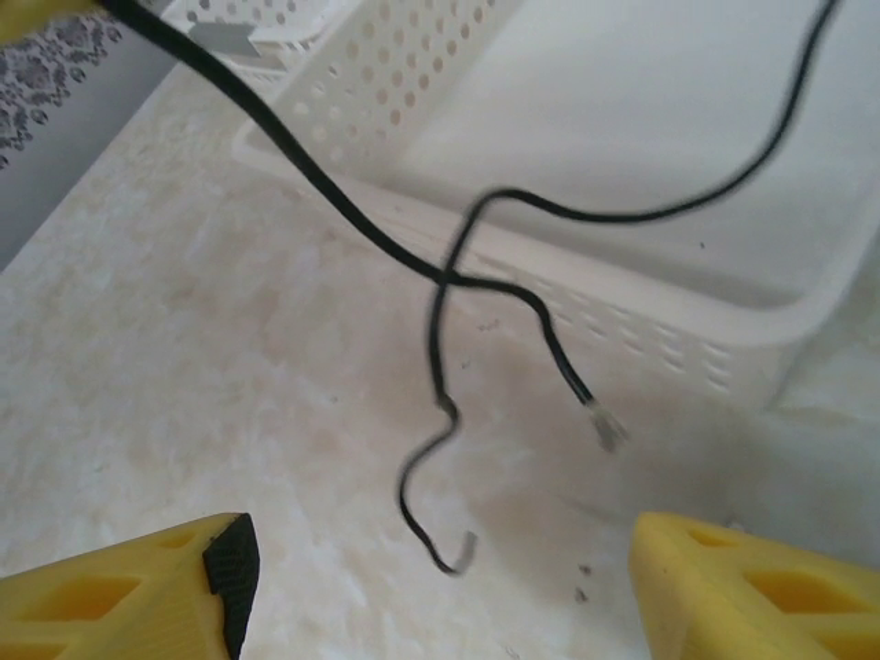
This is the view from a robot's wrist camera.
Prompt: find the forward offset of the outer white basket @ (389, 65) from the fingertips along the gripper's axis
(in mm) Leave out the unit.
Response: 270

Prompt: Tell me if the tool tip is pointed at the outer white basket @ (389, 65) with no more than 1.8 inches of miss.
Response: No.

